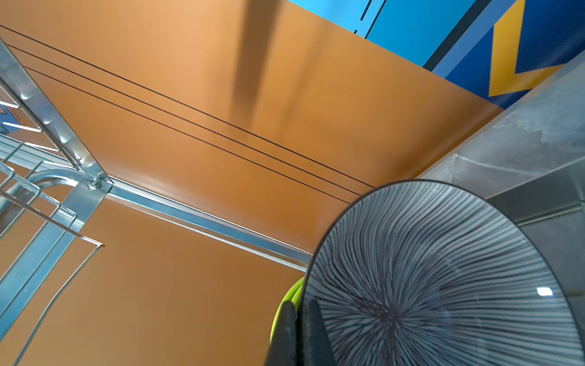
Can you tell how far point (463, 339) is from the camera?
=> Approximately 132mm
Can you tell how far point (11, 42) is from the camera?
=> Approximately 391mm
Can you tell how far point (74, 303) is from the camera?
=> Approximately 617mm
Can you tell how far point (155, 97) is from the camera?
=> Approximately 403mm
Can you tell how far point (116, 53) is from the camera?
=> Approximately 353mm
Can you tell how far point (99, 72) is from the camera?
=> Approximately 393mm
